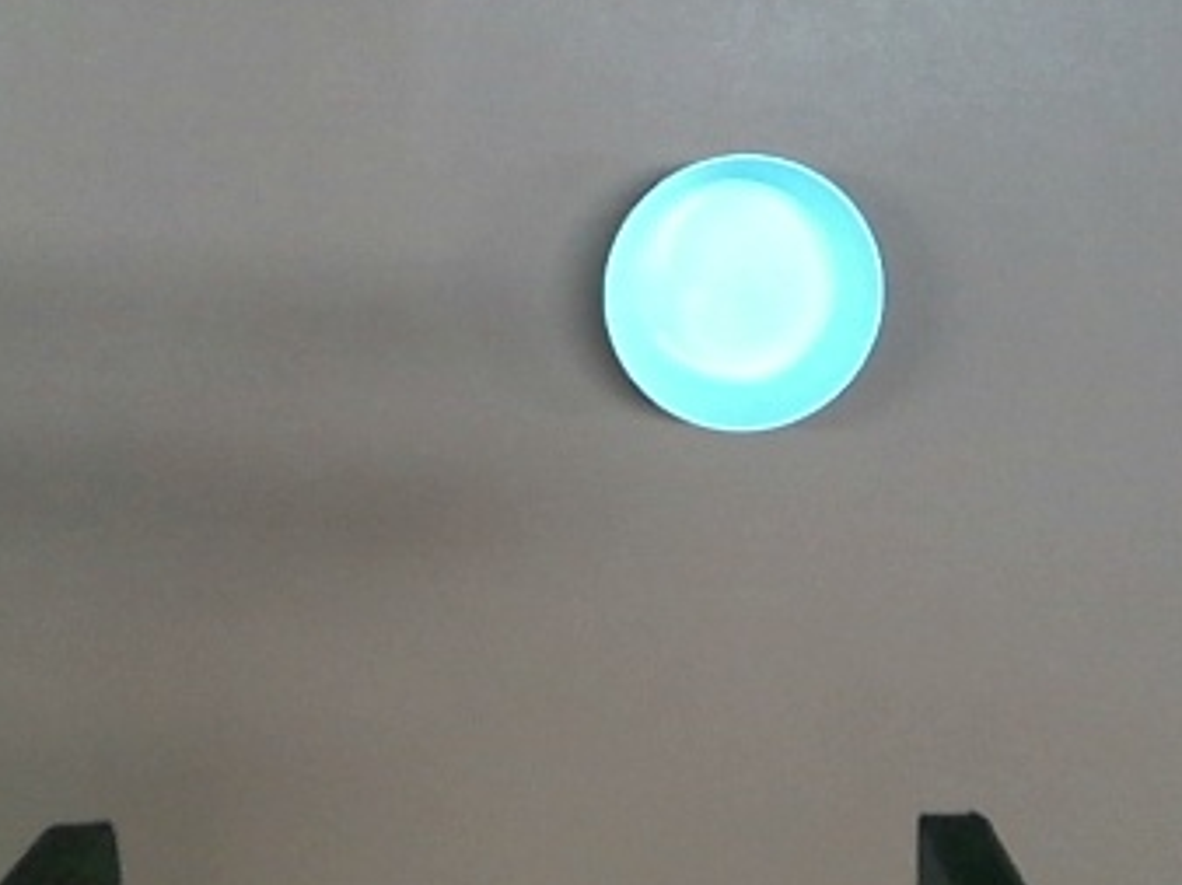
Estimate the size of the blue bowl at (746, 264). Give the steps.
Real span ≈ 12.1 cm
Edges: (744, 155), (744, 432)
Apparent span = 432 − 155 = 277 px
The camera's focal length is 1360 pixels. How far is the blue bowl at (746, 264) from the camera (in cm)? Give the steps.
Depth = focal length × real span ÷ apparent span = 1360 × 12.1 ÷ 277 = 59.4 cm
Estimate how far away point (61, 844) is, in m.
0.146
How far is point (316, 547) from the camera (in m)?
0.641
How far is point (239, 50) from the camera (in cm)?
59.9
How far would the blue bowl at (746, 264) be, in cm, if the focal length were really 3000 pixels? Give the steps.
Depth = focal length × real span ÷ apparent span = 3000 × 12.1 ÷ 277 = 131.0 cm
